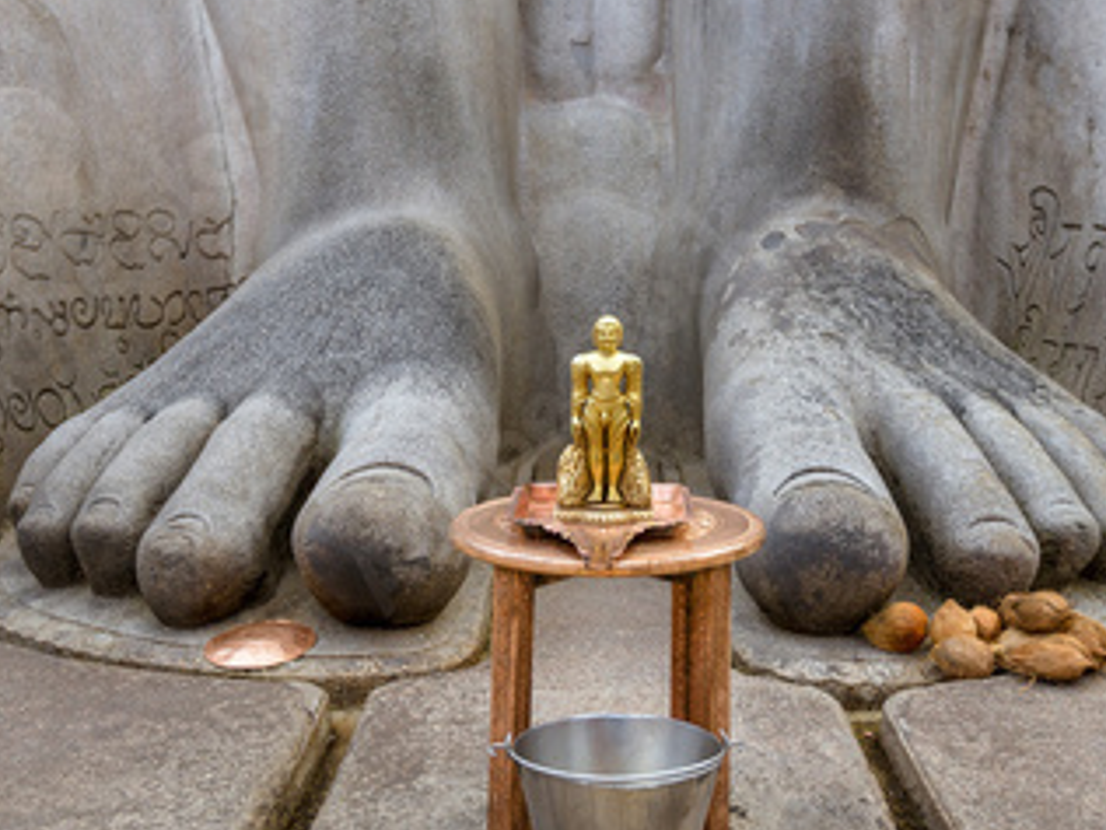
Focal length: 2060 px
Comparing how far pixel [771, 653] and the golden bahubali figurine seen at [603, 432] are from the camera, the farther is pixel [771, 653].
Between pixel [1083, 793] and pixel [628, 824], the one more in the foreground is pixel [628, 824].
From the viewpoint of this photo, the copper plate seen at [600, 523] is 2.69 m away.
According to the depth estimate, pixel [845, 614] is 3.48 m from the camera.
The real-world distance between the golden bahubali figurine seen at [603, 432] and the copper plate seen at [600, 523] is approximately 0.14 m.
